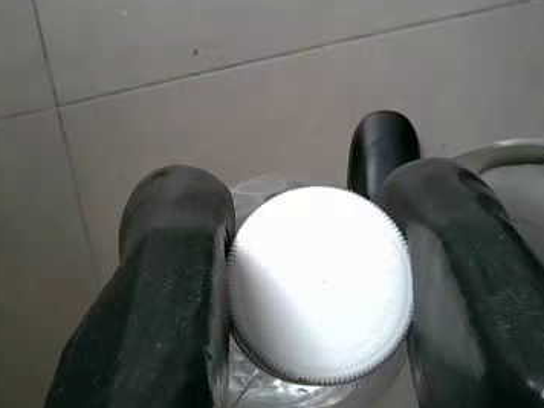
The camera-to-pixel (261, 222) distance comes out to 4 inches.
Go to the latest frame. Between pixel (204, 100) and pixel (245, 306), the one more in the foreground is pixel (245, 306).
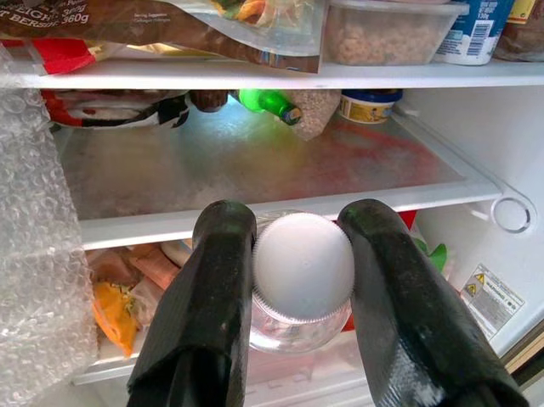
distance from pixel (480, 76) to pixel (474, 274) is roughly 12 inches
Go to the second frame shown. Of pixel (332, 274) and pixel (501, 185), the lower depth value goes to pixel (332, 274).
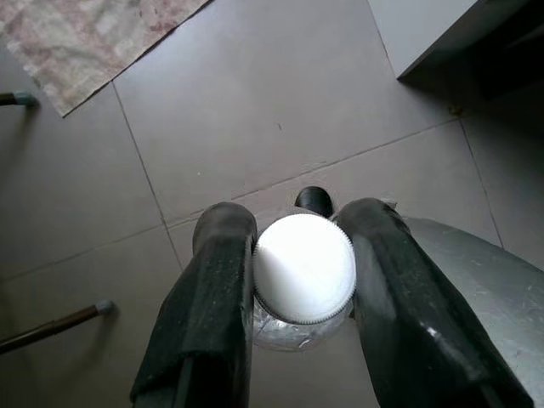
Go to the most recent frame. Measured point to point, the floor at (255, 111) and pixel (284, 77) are 3 inches apart.
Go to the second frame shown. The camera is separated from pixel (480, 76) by 11 inches.
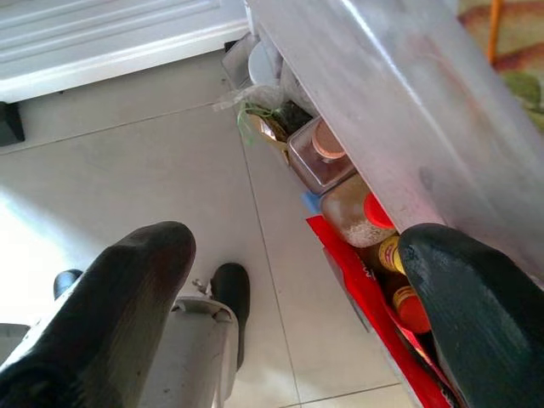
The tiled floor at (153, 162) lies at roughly 26 inches from the camera.
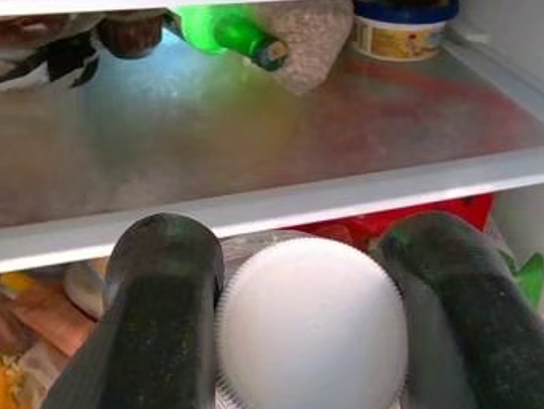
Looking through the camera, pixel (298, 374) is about 3 inches away.
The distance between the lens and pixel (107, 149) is 19 inches.
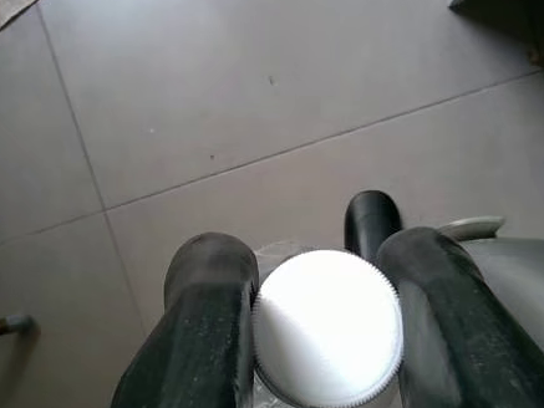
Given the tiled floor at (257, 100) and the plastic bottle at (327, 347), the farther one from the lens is the tiled floor.
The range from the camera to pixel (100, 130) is 27 inches.
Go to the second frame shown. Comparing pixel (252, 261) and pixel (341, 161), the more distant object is pixel (341, 161).
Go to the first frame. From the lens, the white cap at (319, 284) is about 3 inches away.
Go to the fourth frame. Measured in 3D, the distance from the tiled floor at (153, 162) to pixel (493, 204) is 26 inches.
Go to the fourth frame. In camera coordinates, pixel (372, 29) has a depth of 3 inches.
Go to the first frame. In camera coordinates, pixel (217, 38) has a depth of 26 inches.
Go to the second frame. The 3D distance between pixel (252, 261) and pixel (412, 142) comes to 20 inches.
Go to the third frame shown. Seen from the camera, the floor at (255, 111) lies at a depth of 25 inches.
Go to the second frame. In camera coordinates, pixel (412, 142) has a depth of 21 inches.
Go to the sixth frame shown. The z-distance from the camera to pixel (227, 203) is 26 inches.
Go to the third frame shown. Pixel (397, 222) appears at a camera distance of 3 inches.
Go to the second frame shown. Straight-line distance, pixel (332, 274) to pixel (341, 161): 16 inches.
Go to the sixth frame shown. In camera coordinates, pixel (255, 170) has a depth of 26 inches.
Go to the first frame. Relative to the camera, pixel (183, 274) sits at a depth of 3 inches.
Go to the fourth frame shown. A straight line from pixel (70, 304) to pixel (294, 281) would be 23 inches long.
